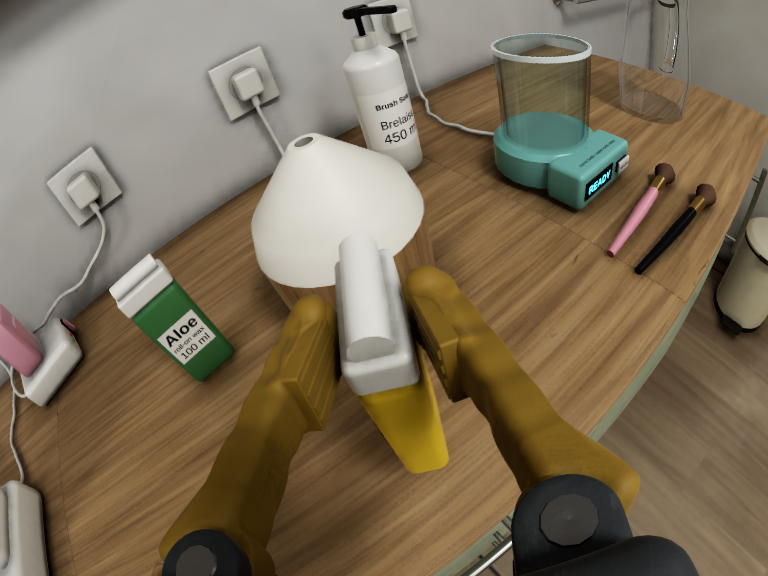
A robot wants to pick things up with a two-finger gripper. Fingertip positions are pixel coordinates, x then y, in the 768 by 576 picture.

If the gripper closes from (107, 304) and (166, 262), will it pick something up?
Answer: No

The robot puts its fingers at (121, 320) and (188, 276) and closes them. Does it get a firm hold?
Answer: Yes

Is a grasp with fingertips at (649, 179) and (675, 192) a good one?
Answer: No

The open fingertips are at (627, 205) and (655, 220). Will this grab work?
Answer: Yes

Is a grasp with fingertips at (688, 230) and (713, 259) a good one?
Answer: No

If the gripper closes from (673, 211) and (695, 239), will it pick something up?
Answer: Yes

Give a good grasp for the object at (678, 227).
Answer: [[664, 223], [690, 242]]

